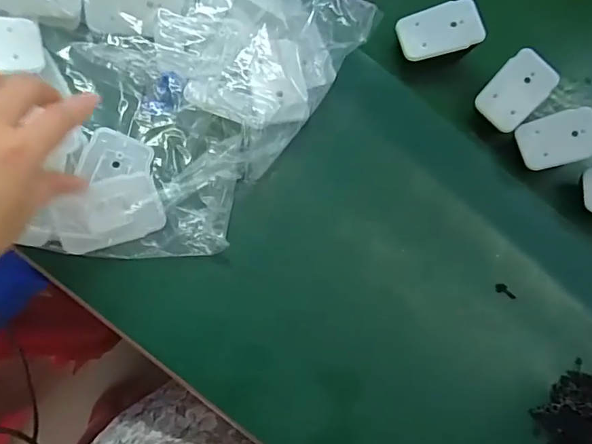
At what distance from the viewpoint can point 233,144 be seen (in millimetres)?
355

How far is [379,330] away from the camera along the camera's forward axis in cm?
36.7

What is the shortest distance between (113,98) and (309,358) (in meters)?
0.244

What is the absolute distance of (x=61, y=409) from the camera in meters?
0.935

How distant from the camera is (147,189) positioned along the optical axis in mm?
338

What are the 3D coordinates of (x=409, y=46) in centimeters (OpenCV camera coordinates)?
(9.6, -14.8, 39.0)

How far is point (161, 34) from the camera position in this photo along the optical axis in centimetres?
36.1

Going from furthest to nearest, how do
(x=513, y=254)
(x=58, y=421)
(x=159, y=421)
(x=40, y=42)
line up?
(x=58, y=421)
(x=159, y=421)
(x=513, y=254)
(x=40, y=42)

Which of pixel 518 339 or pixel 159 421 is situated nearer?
pixel 518 339

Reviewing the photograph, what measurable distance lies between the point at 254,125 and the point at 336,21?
98 millimetres

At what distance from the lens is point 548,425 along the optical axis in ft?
1.171

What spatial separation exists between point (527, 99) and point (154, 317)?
355mm

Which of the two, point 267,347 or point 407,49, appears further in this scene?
point 407,49

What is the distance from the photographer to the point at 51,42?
1.142ft

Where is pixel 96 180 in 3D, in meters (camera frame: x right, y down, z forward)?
(-0.140, -0.029, 0.334)

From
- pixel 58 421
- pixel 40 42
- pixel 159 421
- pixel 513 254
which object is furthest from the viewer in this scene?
pixel 58 421

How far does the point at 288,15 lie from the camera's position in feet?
1.205

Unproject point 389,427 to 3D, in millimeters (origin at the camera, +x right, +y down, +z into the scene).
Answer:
(71, 157, 353)

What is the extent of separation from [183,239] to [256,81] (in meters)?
0.135

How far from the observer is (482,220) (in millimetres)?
383

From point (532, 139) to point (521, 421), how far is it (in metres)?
0.230

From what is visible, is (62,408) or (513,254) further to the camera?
(62,408)

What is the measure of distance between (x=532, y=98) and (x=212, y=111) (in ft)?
0.872
